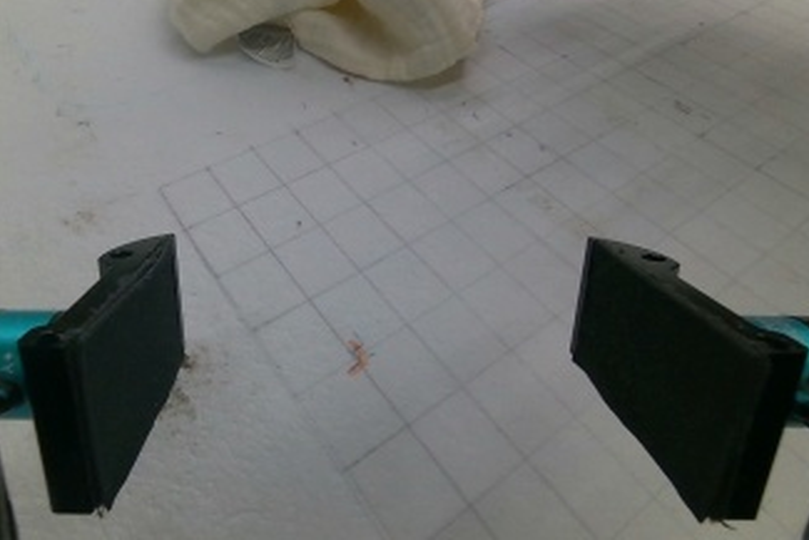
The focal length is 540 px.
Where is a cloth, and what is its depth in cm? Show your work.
Pixel: (374, 1)
Opposite edges: (170, 12), (481, 12)
Size in pixels = 481 - 170 = 311 px
True size ≈ 14.2 cm
Distance = focal length * true size / size in pixels = 540 * 14.2 / 311 = 24.7 cm
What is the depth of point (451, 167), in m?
0.207
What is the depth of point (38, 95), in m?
0.234
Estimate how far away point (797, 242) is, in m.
0.186
